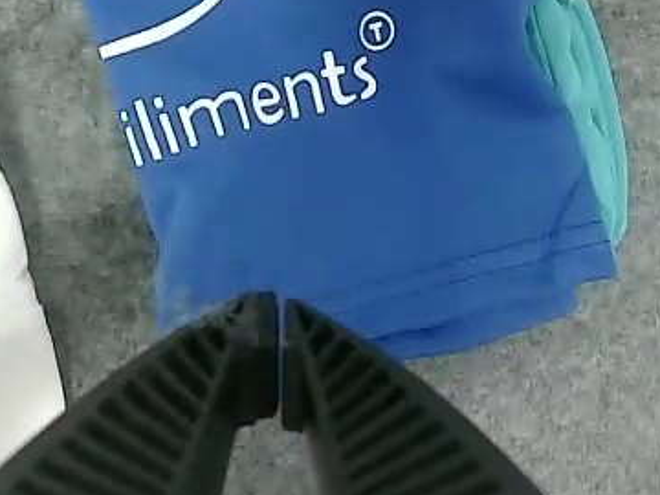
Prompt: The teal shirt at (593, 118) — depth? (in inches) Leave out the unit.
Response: 10.8

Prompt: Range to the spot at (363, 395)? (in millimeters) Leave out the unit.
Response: 111

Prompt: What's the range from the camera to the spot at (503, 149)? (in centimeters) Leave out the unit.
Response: 26.2

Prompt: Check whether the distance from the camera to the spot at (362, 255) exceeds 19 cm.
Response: yes

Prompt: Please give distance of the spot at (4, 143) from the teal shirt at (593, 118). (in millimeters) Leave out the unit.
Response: 203

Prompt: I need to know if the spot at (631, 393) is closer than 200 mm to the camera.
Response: no

